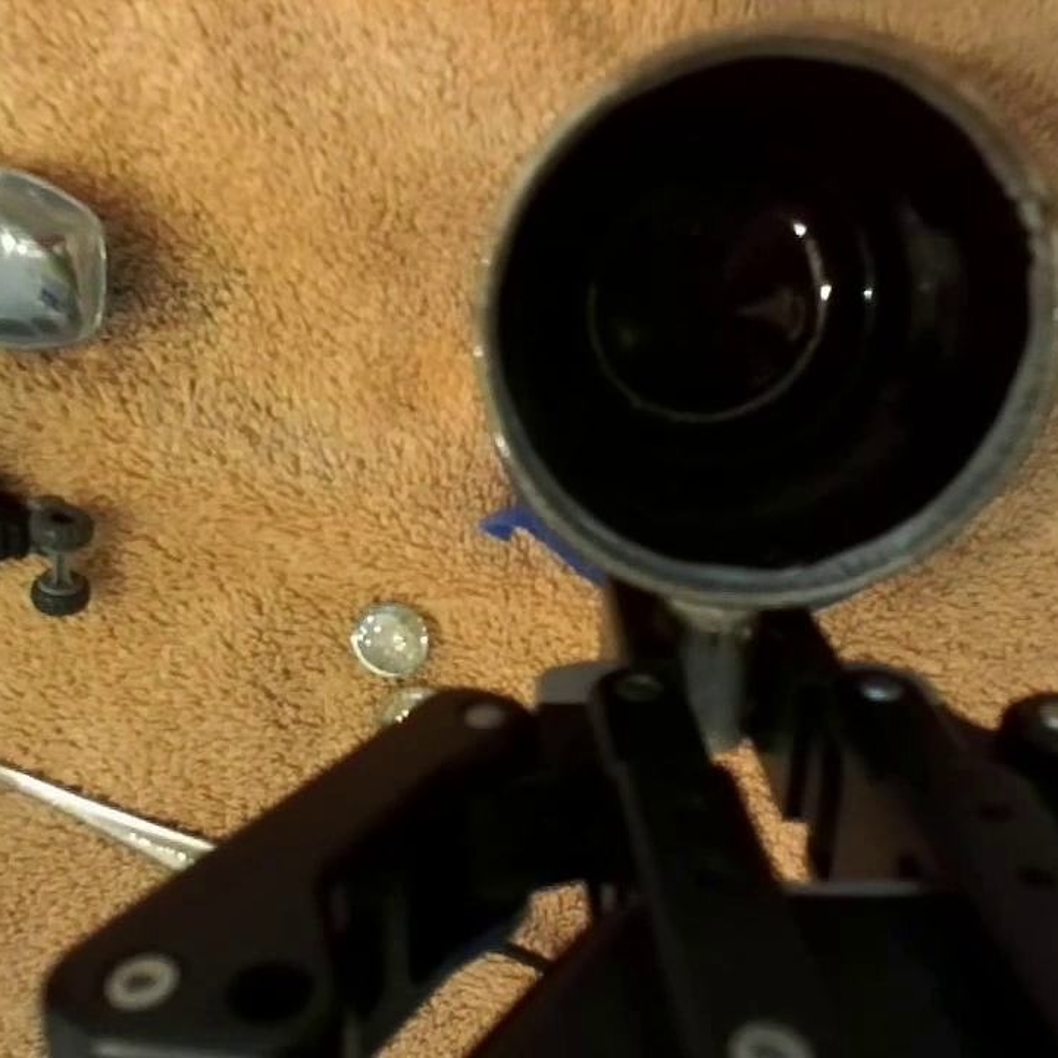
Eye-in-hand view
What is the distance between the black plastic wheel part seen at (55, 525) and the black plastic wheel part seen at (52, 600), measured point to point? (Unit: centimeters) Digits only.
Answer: 1.9
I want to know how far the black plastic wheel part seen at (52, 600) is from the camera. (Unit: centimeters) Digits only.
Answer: 24.8
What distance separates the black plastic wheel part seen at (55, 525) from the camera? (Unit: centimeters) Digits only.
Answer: 24.1
